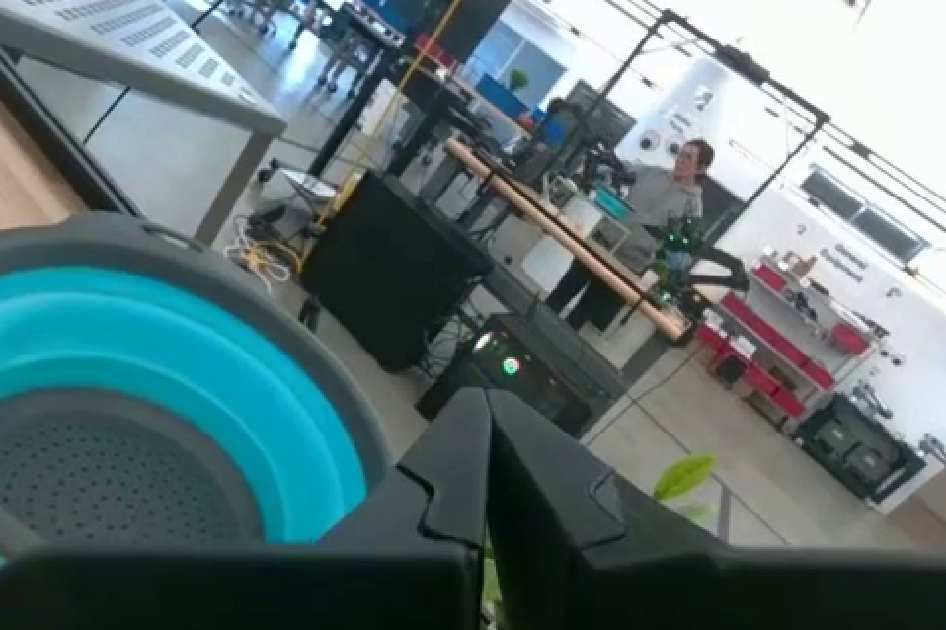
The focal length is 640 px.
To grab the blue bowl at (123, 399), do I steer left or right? left
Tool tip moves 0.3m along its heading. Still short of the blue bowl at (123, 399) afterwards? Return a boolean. false
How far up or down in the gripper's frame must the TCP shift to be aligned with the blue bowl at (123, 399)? 0.099m down
